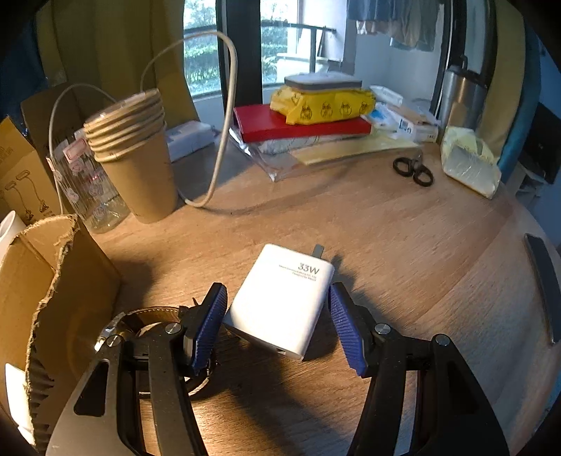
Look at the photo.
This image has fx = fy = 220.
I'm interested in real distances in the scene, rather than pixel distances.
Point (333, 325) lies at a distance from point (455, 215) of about 0.19 m.
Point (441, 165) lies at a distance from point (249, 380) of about 0.36 m.
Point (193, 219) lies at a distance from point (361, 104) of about 0.25 m.
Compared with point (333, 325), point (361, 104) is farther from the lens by 0.11 m.
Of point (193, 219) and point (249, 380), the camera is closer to point (249, 380).
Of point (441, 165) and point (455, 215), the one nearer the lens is point (455, 215).
